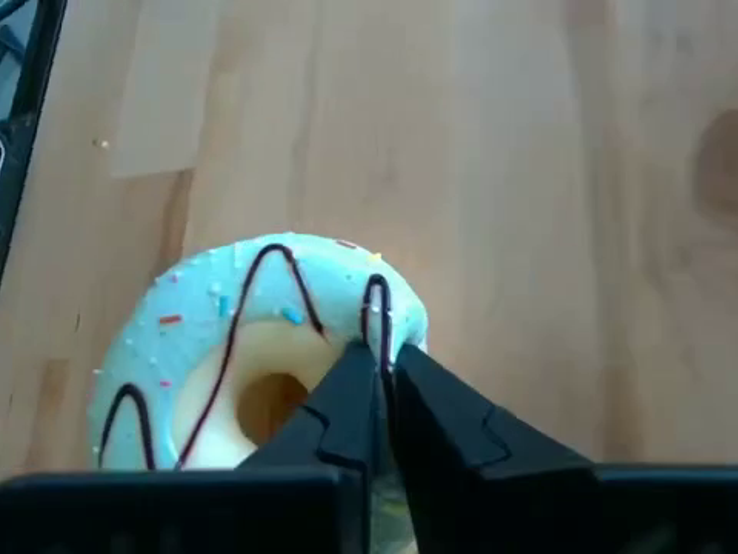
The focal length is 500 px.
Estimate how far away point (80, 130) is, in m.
0.22
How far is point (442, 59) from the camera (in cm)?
15.4
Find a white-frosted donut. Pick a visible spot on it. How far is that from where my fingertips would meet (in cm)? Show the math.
Where the fingertips would meet: pixel (390, 363), depth ≈ 10.9 cm
White-frosted donut: pixel (255, 310), depth ≈ 11.6 cm
Ahead = object depth - fingertip depth = 11.6 - 10.9 = 0.7 cm
Right of the fingertips ≈ -3.1 cm
Down from the fingertips ≈ -1.1 cm
Distance = sqrt(ahead^2 + right^2 + down^2) = sqrt(0.7^2 + (-3.1)^2 + (-1.1)^2) = 3.4 cm
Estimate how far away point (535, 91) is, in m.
0.14
